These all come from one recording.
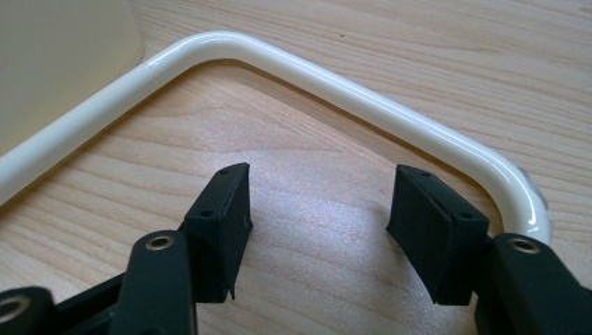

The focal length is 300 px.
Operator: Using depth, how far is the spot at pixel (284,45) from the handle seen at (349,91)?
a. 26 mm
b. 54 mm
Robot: b
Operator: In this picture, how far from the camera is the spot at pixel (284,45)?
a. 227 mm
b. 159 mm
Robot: b
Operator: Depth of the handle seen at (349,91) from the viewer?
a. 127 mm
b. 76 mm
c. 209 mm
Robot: a
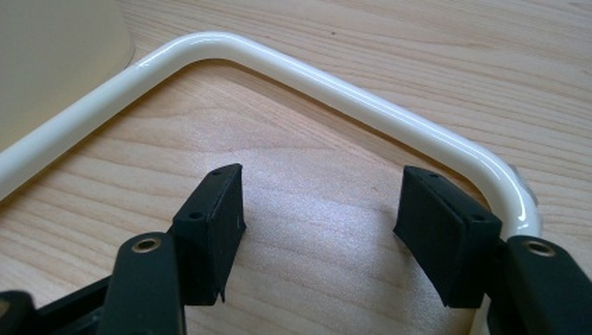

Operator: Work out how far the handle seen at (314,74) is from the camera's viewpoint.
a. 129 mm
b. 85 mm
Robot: a
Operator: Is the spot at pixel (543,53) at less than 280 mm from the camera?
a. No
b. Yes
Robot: b
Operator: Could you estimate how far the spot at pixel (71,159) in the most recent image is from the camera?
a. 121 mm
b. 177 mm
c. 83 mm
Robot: a
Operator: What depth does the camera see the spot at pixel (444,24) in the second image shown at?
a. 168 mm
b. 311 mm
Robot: a
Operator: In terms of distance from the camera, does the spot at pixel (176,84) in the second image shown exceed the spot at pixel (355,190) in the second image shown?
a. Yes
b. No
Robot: a
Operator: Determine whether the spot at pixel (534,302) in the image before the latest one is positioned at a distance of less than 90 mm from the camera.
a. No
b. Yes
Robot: b
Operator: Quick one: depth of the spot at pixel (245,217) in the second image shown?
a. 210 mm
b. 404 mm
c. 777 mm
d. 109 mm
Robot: d
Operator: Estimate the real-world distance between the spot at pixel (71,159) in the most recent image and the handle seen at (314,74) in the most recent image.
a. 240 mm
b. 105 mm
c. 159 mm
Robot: b
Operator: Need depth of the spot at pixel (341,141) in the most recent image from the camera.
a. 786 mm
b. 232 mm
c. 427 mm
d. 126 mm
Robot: d
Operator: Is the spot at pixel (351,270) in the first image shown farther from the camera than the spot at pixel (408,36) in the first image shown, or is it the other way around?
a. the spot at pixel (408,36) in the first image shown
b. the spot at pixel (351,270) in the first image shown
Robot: a
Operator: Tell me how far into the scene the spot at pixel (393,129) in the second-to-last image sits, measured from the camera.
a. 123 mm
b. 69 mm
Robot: a
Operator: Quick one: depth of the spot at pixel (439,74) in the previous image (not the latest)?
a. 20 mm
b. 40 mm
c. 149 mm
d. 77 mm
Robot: c
